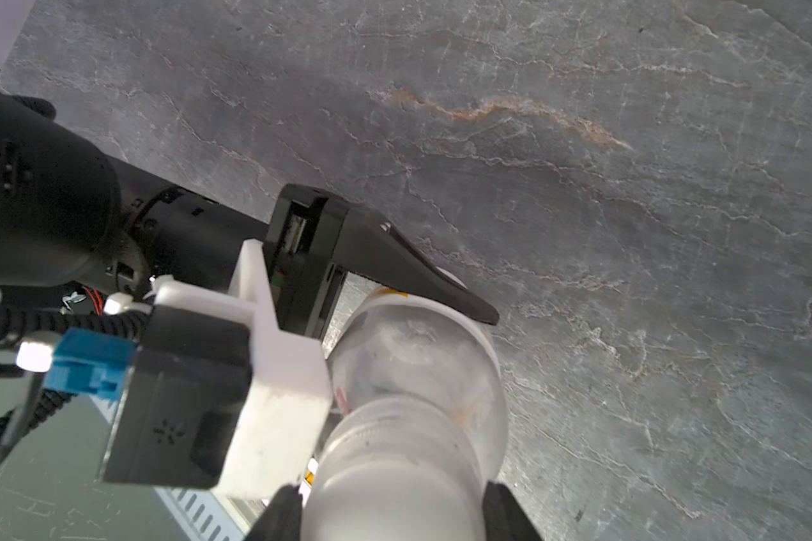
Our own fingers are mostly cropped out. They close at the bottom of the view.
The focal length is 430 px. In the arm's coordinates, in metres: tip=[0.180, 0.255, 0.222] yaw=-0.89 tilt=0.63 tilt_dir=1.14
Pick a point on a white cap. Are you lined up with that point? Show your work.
White cap: at (391, 525)
Spot straight below the gripper: (391, 514)
Offset right in the picture ≈ 0.003 m
Offset up in the picture ≈ 0.002 m
Picture right, in the arm's axes = (cos(yaw), sin(yaw)) = (cos(-0.89), sin(-0.89)) = (0.629, -0.777)
Picture up, in the arm's axes = (-sin(yaw), cos(yaw)) = (0.777, 0.629)
Move = offset right * picture right + offset up * picture up = 0.003 * (0.629, -0.777) + 0.002 * (0.777, 0.629) = (0.003, -0.001) m
Goal = tip + move = (0.180, 0.255) + (0.003, -0.001) = (0.183, 0.254) m
Distance to move = sqrt(0.003^2 + (-0.001)^2) = 0.003 m
Lined up (within 0.02 m)? 0.003 < 0.02, so yes
